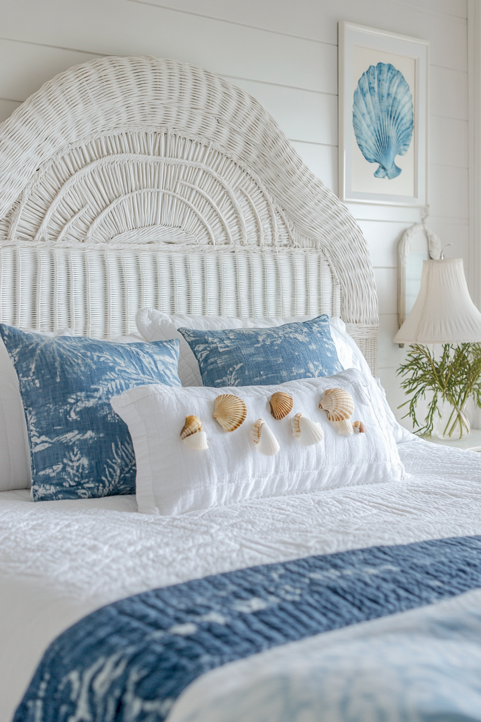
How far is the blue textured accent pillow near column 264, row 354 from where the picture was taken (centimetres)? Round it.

252 cm

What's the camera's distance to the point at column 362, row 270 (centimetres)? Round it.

320 cm

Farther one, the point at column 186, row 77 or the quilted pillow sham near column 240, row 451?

the point at column 186, row 77

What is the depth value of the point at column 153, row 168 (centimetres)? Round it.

287 cm

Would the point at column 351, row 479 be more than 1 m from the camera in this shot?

yes

